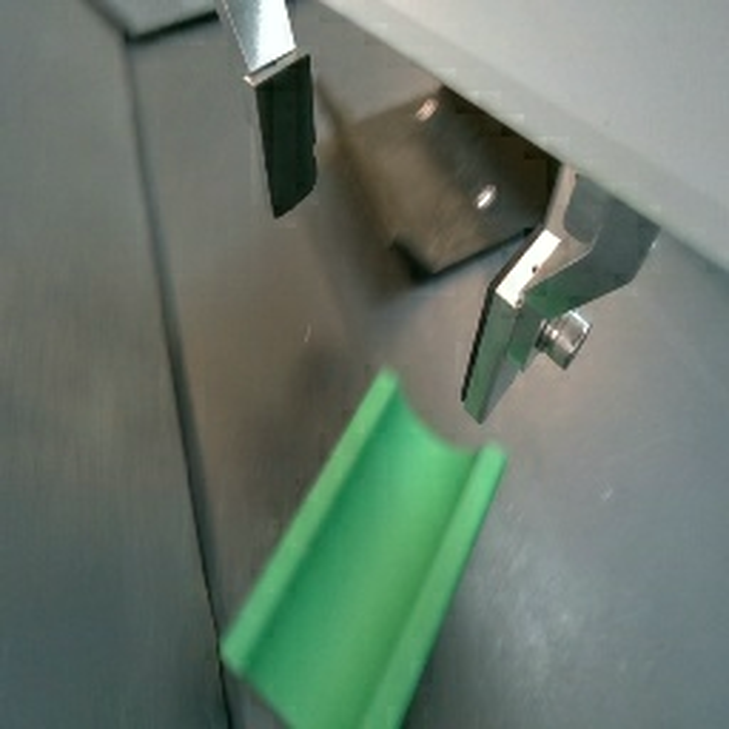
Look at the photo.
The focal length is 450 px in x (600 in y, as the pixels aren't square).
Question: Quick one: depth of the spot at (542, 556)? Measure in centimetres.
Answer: Depth: 18.7 centimetres.

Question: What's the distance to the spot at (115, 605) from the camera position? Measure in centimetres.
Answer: Maybe 15.3 centimetres.

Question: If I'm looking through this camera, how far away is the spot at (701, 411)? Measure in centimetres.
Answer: Roughly 21.2 centimetres.

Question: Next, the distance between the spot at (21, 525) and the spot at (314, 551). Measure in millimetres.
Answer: My estimate is 98 millimetres.

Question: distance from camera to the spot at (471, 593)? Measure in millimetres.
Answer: Estimated at 182 millimetres.

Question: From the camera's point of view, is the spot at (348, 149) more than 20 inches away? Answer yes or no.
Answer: No

